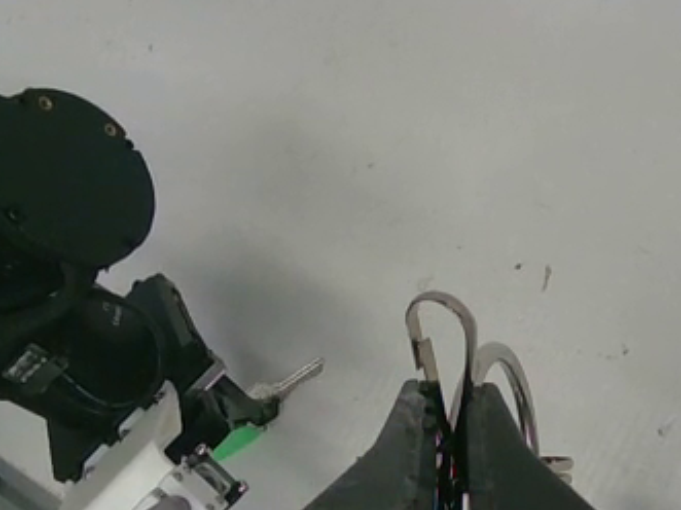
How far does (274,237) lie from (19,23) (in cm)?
28.7

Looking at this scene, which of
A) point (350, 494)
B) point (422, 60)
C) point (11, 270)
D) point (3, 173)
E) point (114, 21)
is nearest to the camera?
point (350, 494)

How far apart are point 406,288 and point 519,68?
0.143 m

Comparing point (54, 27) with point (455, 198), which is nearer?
point (455, 198)

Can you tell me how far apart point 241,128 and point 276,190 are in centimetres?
5.3

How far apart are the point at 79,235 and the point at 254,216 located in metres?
0.244

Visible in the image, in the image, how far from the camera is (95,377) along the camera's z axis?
31.3 cm

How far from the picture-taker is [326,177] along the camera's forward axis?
0.482 metres

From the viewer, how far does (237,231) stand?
49.4 cm

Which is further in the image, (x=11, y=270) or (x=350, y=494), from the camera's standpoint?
(x=11, y=270)

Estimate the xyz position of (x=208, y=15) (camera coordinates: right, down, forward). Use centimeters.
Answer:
(-8.5, -15.8, 56.1)

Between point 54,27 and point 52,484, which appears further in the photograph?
point 54,27

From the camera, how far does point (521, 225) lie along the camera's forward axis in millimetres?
424

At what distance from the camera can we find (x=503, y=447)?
0.343ft

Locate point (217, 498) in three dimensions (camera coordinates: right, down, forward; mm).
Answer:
(-41, 83, 277)

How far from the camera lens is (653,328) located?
1.242 ft

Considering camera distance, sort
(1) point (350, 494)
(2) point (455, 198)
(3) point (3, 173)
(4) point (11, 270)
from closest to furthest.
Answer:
(1) point (350, 494) < (3) point (3, 173) < (4) point (11, 270) < (2) point (455, 198)

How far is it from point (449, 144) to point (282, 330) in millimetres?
141

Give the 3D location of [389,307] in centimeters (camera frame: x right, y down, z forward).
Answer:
(2.8, 2.9, 43.8)

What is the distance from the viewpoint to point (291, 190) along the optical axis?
1.604ft

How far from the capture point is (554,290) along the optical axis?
40.5cm

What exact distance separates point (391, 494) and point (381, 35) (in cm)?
44.2

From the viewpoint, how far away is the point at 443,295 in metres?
0.421
